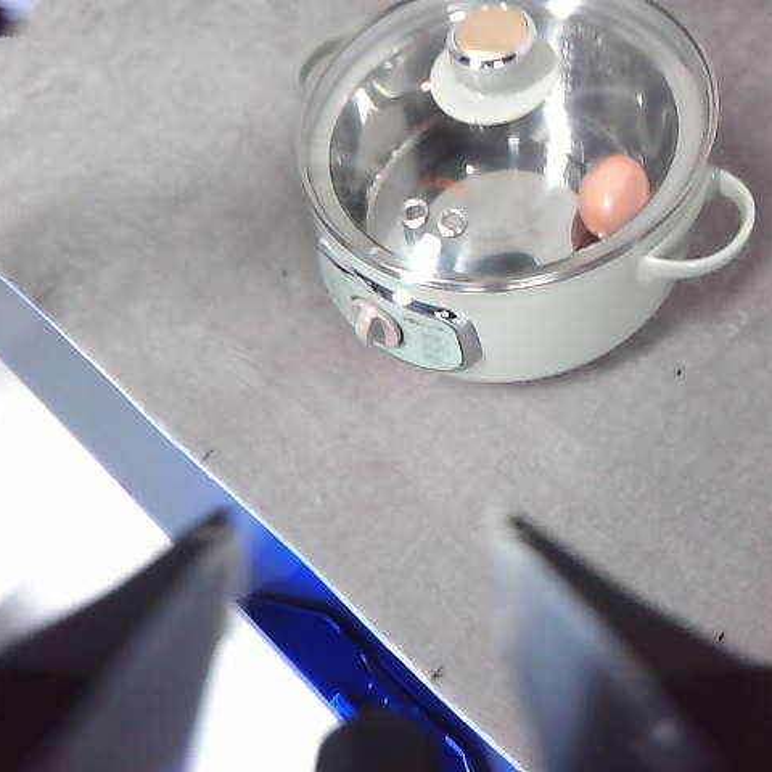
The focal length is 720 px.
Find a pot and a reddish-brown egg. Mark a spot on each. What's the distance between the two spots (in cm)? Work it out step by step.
Pot: pixel (529, 346), depth: about 42.5 cm
Reddish-brown egg: pixel (615, 195), depth: about 45.2 cm
Gap across the image: about 11.2 cm
Depth gap = 45.2 - 42.5 = 2.7 cm
Straight-line distance = sqrt(gap across the image^2 + depth gap^2) = sqrt(11.2^2 + 2.7^2) = 11.5 cm
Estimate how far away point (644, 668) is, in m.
0.078
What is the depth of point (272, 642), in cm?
45.8
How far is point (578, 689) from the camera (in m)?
0.089
